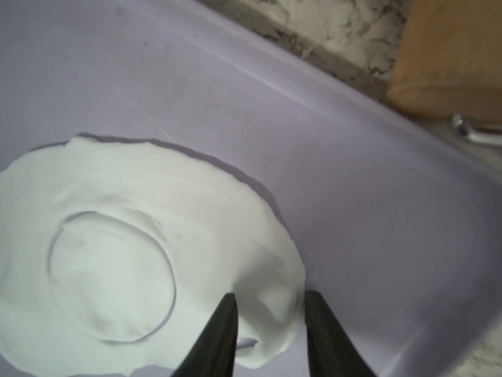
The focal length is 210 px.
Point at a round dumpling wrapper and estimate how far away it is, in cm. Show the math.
Location: (110, 277)
Opposite edges: (52, 247), (168, 313)
Apparent size = sqrt((168 - 52)^2 + (313 - 247)^2) = 133 px
Actual size: about 6.3 cm
Depth = focal length * actual size / apparent size = 210 * 6.3 / 133 = 9.9 cm
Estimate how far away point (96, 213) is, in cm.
9.5
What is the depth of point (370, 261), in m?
0.090
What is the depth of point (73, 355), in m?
0.115
